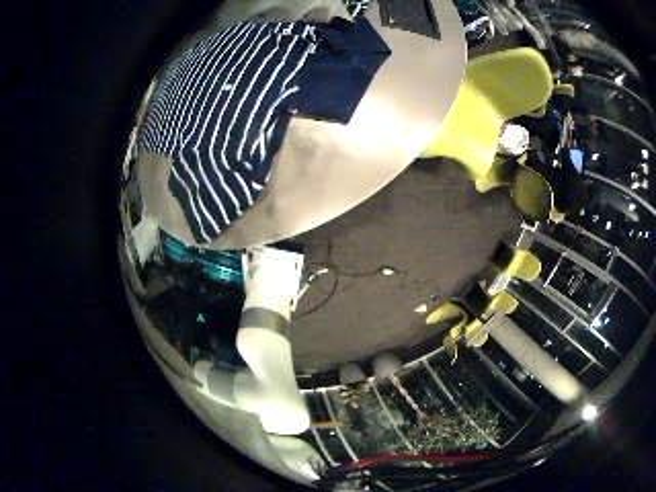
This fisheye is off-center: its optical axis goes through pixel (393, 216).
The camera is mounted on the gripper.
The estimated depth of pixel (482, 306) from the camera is 227 cm.
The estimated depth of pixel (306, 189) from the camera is 22 cm.
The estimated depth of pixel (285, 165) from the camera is 19 cm.
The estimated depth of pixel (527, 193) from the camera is 97 cm.
